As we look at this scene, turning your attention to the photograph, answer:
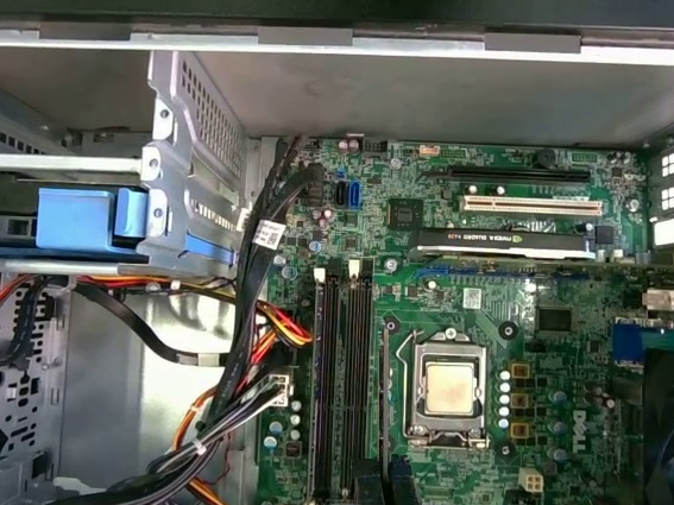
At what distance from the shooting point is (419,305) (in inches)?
11.80

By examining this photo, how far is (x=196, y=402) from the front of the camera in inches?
11.53

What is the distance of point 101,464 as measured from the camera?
315 millimetres

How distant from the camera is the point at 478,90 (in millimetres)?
236

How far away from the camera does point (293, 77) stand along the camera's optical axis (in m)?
0.234

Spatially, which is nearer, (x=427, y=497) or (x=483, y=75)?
(x=483, y=75)

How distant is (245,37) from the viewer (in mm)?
161

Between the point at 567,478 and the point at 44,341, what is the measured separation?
1.149 feet

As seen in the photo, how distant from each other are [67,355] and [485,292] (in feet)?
0.935

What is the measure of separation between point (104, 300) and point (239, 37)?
7.22 inches

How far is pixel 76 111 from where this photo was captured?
0.277 m

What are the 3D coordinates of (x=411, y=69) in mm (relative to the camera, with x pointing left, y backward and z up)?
(-34, -218, 83)

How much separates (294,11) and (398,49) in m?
0.036

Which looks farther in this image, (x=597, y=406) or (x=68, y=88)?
(x=597, y=406)

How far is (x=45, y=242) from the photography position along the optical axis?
0.166 meters

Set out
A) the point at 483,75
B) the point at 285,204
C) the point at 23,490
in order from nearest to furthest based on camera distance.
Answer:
1. the point at 483,75
2. the point at 285,204
3. the point at 23,490

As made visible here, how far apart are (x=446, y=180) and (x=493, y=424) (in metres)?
0.158

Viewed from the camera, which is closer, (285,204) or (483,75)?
(483,75)

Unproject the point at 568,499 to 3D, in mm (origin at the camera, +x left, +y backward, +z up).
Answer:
(-145, -285, -154)

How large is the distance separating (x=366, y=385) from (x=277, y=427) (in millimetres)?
61

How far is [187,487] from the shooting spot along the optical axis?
0.892 feet

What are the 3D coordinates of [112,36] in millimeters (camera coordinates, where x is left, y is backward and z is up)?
(76, -161, 73)

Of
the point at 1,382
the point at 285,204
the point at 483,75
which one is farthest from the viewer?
the point at 1,382
